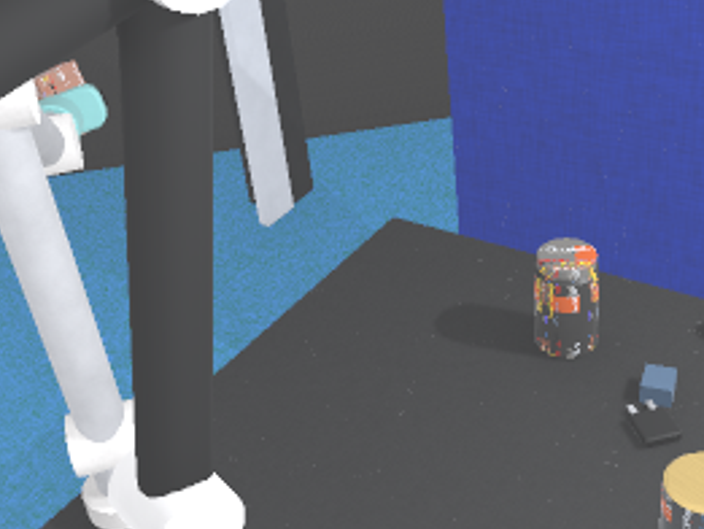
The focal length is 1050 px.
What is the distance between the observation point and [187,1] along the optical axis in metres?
0.662

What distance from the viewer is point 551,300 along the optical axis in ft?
3.918

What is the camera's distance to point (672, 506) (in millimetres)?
910

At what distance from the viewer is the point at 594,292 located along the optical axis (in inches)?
47.06

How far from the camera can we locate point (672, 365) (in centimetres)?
120.7

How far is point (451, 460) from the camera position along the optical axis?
1123 mm

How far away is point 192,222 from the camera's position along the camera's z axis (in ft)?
2.451

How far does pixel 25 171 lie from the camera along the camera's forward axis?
0.839m

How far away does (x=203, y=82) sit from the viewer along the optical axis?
71.1cm
